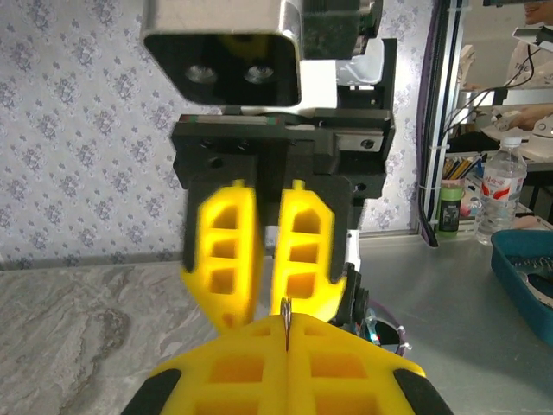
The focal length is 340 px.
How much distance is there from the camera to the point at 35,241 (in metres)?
0.79

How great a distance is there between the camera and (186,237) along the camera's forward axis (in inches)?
5.05

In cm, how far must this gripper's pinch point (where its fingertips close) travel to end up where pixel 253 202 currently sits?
5.6

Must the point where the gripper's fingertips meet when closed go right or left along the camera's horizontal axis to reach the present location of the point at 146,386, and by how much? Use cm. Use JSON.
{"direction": "left", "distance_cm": 2.5}

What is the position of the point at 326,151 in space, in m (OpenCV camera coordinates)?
(0.018, -0.022, 0.133)

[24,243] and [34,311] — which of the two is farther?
[24,243]

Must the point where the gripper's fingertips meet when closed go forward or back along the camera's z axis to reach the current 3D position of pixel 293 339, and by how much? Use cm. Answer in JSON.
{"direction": "back", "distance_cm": 1.8}

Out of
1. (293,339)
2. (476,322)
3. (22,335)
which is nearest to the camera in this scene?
(293,339)

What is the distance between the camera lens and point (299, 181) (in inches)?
5.15

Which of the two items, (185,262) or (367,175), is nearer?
(185,262)

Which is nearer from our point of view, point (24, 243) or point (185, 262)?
point (185, 262)

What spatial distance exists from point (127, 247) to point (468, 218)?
0.82 meters

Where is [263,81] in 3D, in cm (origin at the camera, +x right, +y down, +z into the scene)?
(-0.5, -3.8, 10.3)

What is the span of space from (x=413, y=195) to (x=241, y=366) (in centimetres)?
74.9

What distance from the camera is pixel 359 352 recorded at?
7.0cm

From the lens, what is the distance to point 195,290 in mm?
123

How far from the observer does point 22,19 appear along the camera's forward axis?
597 millimetres

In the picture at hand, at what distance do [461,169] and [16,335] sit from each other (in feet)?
2.96

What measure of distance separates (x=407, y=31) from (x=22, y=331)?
856 mm

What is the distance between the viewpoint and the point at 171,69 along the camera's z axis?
0.10m

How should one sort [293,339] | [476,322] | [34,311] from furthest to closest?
[34,311]
[476,322]
[293,339]

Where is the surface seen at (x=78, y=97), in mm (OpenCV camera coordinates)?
(-396, -216, 656)

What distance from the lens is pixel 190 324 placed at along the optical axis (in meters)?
0.56

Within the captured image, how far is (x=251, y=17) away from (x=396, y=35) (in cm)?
63.7

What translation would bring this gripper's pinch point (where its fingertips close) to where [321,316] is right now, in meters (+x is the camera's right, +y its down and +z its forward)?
(0.013, 0.004, 0.027)

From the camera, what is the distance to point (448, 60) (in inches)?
23.76

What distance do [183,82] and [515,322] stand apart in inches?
24.08
